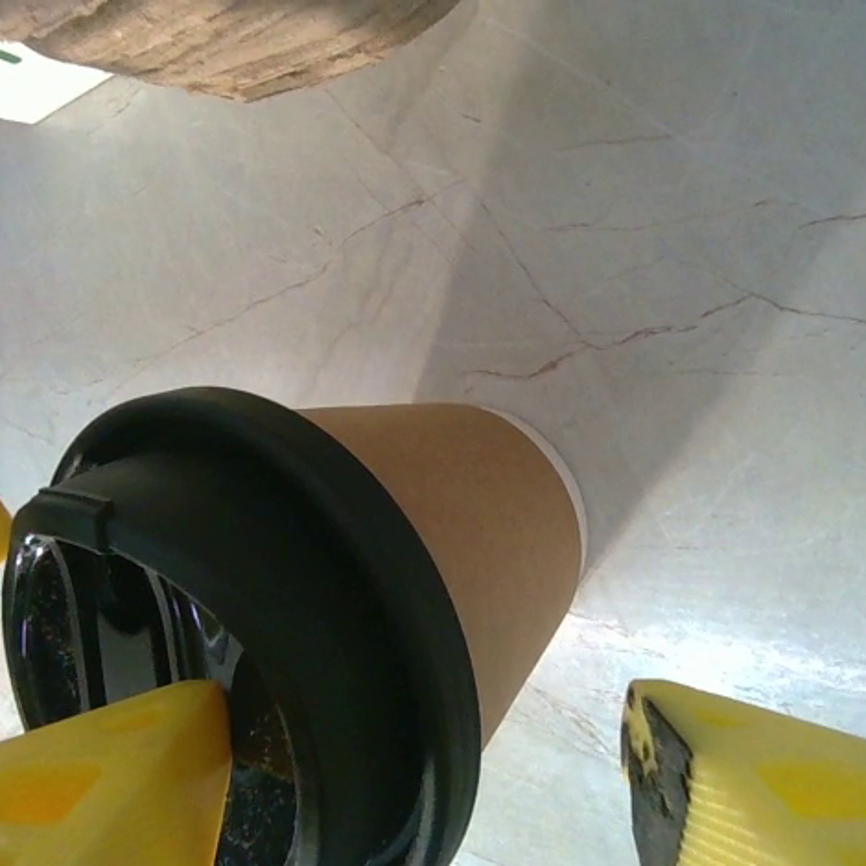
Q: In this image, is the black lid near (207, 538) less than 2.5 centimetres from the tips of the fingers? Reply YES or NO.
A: NO
